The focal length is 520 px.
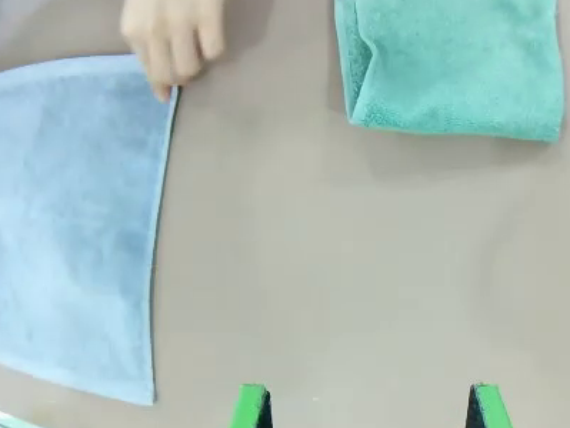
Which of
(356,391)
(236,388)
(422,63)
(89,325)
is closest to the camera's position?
(422,63)

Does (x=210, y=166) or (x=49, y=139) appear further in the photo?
(x=49, y=139)

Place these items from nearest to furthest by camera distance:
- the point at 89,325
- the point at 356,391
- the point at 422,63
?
the point at 422,63, the point at 356,391, the point at 89,325

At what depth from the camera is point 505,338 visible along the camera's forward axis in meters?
0.39

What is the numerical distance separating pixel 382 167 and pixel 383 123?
2.38 inches

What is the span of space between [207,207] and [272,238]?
0.07 metres

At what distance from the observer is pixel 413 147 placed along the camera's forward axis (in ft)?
1.37

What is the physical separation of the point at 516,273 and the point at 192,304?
0.953ft

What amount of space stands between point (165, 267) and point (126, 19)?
0.751 ft

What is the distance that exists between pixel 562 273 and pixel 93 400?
480 mm

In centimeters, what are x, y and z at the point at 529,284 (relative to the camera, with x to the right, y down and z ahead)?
(19.9, 5.5, 38.7)

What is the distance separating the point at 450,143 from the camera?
41.0cm

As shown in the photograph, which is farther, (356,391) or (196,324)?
(196,324)

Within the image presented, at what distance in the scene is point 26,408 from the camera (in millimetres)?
538

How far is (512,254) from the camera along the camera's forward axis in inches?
15.43

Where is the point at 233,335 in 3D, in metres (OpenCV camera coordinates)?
(-0.048, 0.110, 0.461)

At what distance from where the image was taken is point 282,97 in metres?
0.45

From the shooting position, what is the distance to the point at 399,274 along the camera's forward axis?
41.9 centimetres

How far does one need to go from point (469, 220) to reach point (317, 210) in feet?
0.42

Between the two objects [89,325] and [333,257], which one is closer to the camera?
[333,257]

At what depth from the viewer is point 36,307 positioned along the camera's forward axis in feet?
1.74

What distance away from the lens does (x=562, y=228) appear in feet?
1.25

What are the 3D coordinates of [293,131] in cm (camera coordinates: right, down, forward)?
(0.7, -7.2, 44.9)
